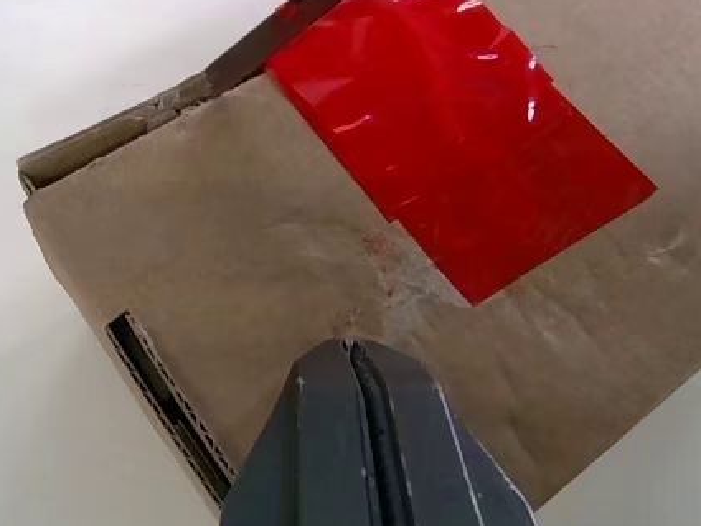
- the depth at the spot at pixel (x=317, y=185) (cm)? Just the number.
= 11.6
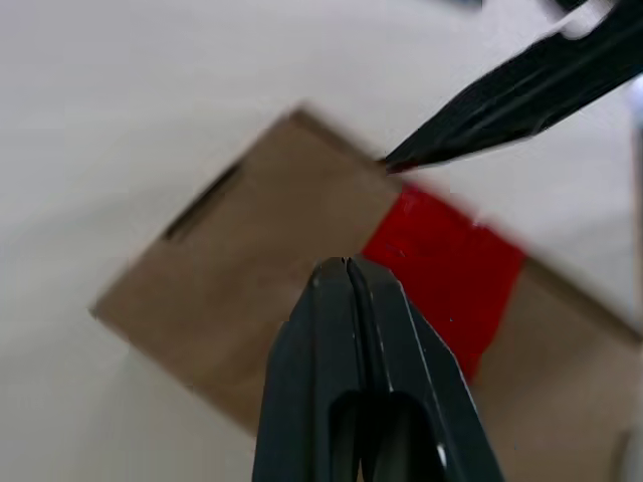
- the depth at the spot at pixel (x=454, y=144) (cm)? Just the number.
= 11.6
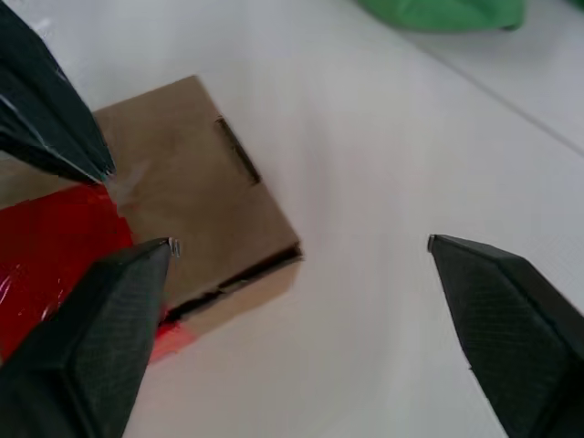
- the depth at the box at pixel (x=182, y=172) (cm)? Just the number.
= 13.4
